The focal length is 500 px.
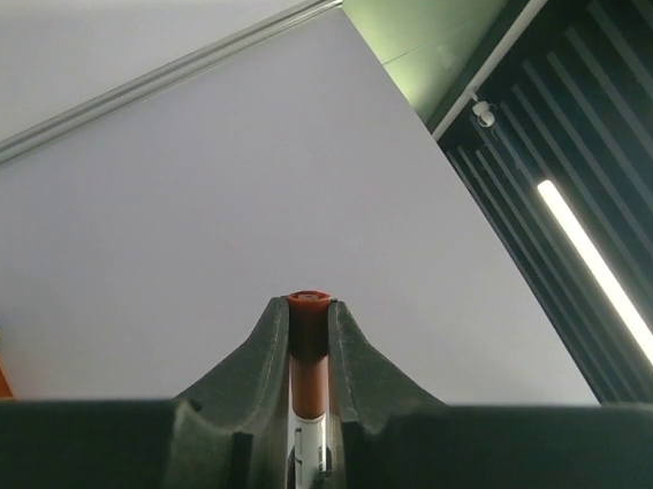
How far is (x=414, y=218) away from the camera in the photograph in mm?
946

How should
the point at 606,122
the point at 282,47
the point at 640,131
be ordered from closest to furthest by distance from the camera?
the point at 282,47 → the point at 640,131 → the point at 606,122

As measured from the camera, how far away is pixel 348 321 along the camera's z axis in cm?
12.1

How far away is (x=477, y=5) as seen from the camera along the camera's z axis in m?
1.842

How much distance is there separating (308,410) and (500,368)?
847 millimetres

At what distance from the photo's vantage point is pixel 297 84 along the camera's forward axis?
3.236ft

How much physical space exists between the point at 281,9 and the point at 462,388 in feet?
2.638

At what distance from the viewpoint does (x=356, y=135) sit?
97.4cm

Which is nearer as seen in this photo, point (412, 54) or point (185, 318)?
point (185, 318)

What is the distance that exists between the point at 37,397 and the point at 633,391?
2.906m

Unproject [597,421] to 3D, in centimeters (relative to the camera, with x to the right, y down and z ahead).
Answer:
(1.8, 1.2, 3.3)

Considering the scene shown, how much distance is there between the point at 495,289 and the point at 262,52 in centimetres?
65.1

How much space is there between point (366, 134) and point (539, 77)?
5.289ft

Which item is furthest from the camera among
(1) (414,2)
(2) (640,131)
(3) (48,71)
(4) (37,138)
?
(2) (640,131)

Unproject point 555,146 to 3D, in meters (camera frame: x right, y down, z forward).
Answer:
(1.077, -0.460, 2.335)

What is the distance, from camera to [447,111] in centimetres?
271.1

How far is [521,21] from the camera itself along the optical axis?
198.8 centimetres

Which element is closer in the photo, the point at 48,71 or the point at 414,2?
the point at 48,71

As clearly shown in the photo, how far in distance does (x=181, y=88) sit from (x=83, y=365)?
54.8 centimetres

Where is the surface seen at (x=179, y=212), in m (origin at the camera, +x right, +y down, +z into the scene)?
(-0.276, -0.060, 0.922)

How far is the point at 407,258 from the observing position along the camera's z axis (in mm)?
931

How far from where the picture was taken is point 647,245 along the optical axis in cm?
213.3

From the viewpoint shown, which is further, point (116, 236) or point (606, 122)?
point (606, 122)
